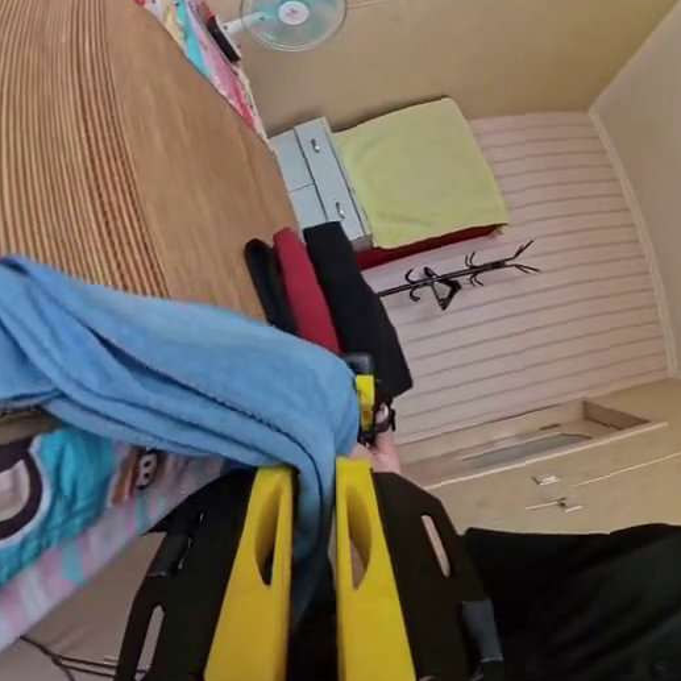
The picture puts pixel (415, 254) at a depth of 2.91 m.
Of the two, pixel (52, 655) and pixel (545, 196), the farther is pixel (545, 196).
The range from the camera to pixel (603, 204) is 2.75 m.
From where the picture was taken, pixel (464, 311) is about 2.88 m away.
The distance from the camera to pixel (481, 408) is 2.90 m.
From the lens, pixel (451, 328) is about 2.90 m away.
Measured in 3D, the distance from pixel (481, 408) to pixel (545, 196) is 1.85 m.
